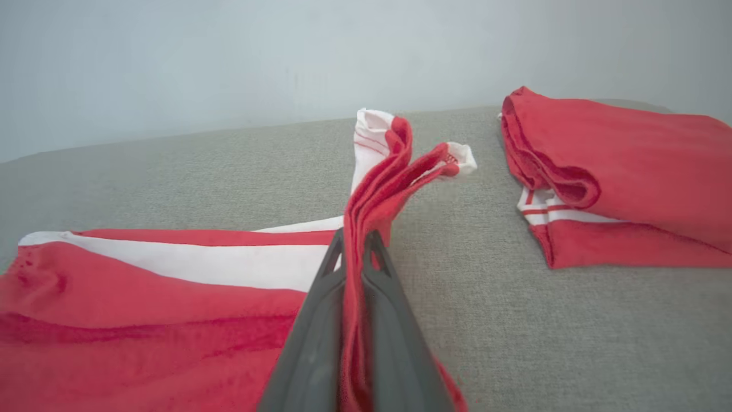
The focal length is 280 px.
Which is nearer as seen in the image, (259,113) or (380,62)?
(380,62)

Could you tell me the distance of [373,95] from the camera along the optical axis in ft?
1.541

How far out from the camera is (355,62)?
433mm

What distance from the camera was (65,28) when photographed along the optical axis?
409 mm

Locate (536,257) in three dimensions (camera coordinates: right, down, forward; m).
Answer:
(0.111, 0.019, 0.183)

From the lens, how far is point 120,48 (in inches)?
17.01

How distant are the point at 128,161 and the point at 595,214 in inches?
17.63

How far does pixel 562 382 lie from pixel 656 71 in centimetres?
52.7

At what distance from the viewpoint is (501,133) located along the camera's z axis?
10.26 inches

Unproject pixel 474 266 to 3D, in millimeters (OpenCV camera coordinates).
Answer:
(70, 25, 184)

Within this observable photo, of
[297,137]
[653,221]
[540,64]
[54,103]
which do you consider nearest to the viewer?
[653,221]

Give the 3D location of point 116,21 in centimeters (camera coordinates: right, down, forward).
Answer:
(-38.1, -31.6, 40.4)

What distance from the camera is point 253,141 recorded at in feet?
1.094

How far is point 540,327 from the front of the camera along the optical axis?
0.514 feet

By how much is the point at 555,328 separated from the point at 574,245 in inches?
2.04

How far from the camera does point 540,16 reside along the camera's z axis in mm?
368

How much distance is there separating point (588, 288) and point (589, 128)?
0.434ft

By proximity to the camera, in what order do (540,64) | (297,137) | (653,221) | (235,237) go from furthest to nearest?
1. (540,64)
2. (297,137)
3. (235,237)
4. (653,221)

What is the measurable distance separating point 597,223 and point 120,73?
2.253 feet

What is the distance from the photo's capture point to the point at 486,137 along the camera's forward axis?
280 millimetres

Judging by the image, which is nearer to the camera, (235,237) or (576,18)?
(235,237)

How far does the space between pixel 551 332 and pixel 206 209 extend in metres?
0.275

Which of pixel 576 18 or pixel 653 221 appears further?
pixel 576 18
